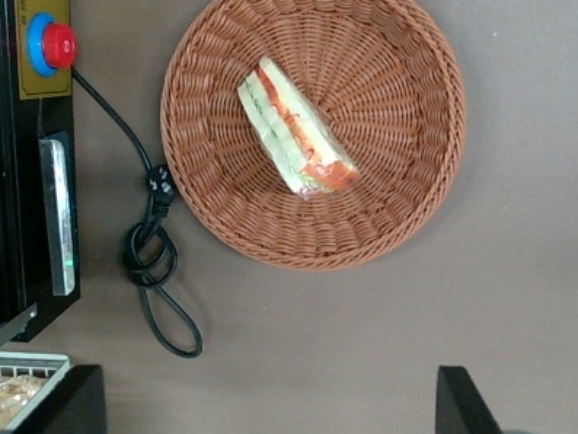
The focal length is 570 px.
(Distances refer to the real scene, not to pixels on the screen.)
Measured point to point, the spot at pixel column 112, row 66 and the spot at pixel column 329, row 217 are 28cm apart.
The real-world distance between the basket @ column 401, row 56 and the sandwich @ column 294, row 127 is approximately 14cm.
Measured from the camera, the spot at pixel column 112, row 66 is 60cm away.
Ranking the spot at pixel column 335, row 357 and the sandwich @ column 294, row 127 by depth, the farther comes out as the spot at pixel column 335, row 357.
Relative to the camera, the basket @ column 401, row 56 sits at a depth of 55cm.
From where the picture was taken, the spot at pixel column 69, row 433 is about 13cm away.
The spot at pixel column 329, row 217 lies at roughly 60cm from the camera.
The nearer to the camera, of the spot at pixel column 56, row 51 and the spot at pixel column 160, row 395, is the spot at pixel column 56, row 51.
